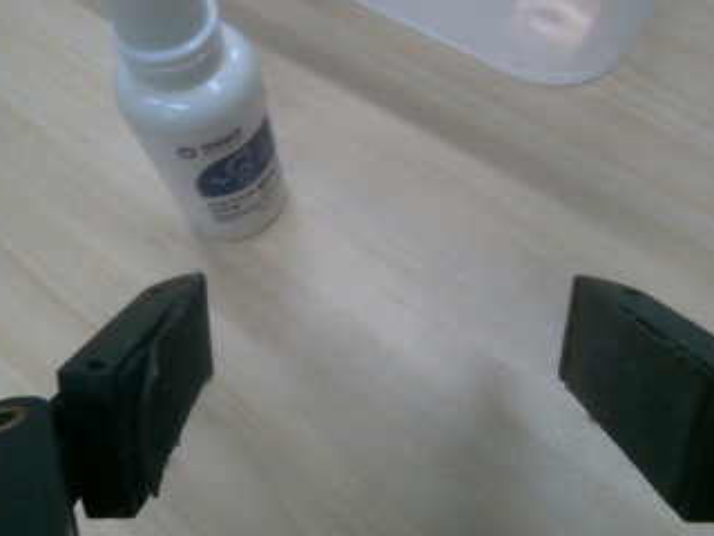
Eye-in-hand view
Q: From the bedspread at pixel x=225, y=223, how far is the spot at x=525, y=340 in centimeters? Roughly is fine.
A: Not in view.
